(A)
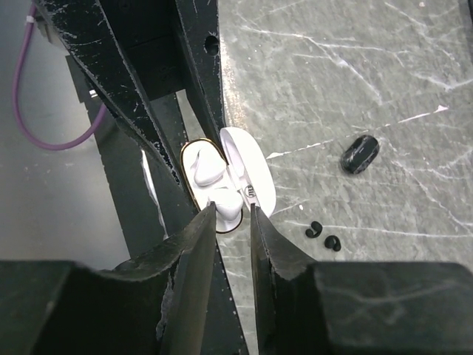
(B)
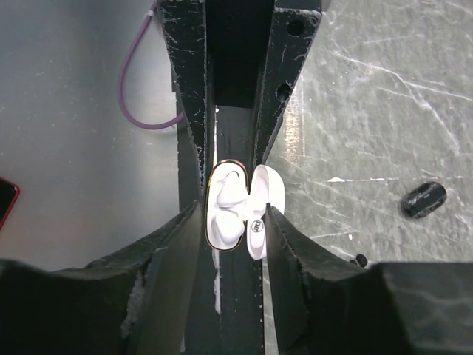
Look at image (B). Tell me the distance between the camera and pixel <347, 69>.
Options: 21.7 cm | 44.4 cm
44.4 cm
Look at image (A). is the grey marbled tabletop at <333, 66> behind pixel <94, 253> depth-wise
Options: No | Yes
Yes
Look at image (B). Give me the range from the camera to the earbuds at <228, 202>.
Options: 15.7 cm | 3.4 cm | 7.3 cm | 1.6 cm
15.7 cm
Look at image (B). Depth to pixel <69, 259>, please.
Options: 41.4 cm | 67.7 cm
41.4 cm
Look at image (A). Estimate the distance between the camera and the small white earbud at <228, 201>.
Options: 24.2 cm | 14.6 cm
14.6 cm
